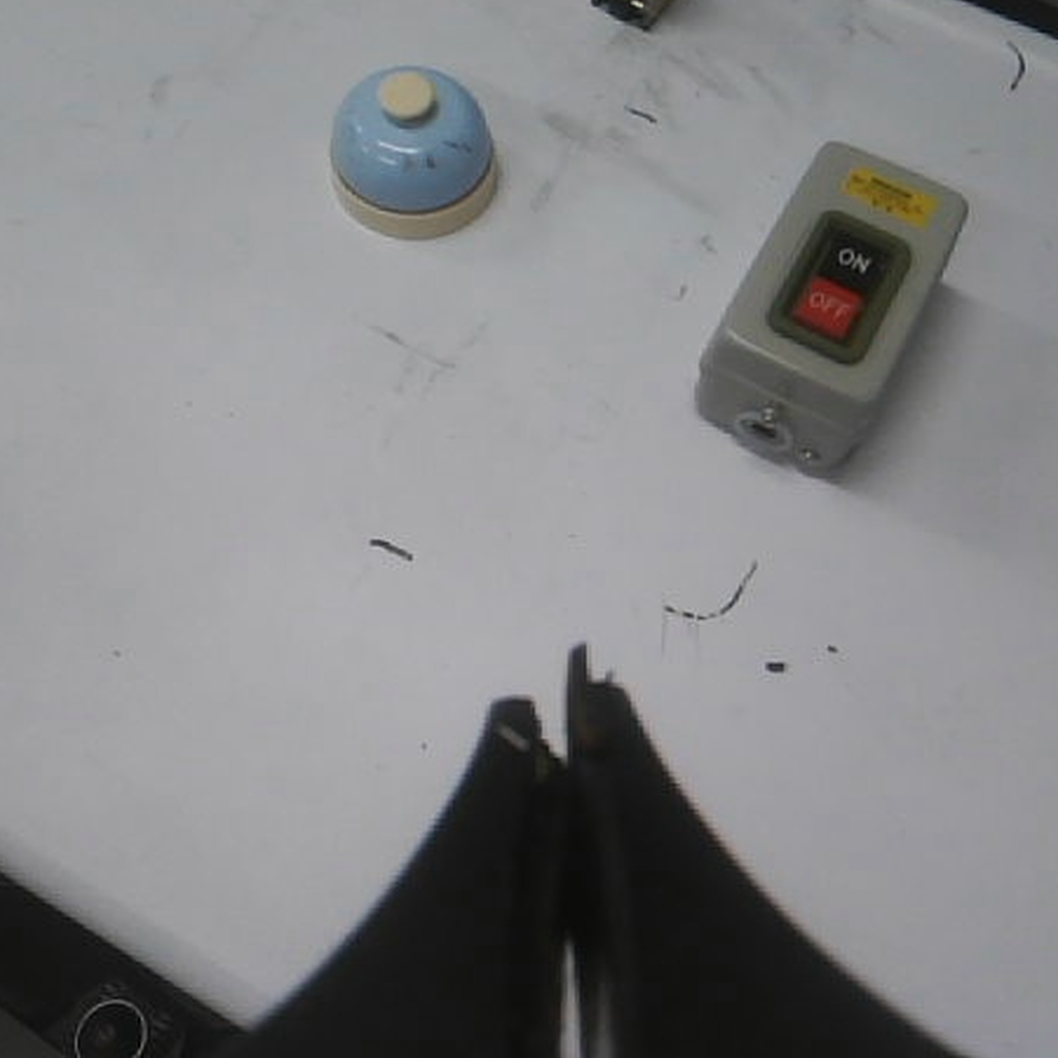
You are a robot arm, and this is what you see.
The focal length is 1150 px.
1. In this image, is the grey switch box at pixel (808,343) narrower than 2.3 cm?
no
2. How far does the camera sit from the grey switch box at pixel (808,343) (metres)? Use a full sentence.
The grey switch box at pixel (808,343) sits 0.361 m from the camera.
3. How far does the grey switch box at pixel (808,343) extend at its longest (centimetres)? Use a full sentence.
The longest visible dimension of the grey switch box at pixel (808,343) is 10.8 cm.
